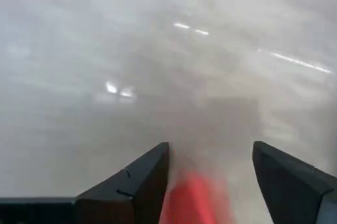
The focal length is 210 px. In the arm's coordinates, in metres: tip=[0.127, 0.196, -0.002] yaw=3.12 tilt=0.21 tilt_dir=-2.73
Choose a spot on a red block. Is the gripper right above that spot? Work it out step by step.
Red block: pixel (196, 207)
Spot straight below the gripper: (212, 145)
Gap right in the picture ≈ -0.008 m
Gap up in the picture ≈ -0.038 m
Picture right, in the arm's axes = (cos(yaw), sin(yaw)) = (cos(3.12), sin(3.12)) = (-1.000, 0.022)
Picture up, in the arm's axes = (-sin(yaw), cos(yaw)) = (-0.022, -1.000)
Move = gap right · picture right + gap up · picture up = -0.008 · (-1.000, 0.022) + (-0.038) · (-0.022, -1.000) = (0.009, 0.038) m
Target = tip + move = (0.127, 0.196) + (0.009, 0.038) = (0.136, 0.234) m
Distance to move = √(0.009² + 0.038²) = 0.039 m
Lined up (within 0.02 m)? 0.039 ≥ 0.02, so no
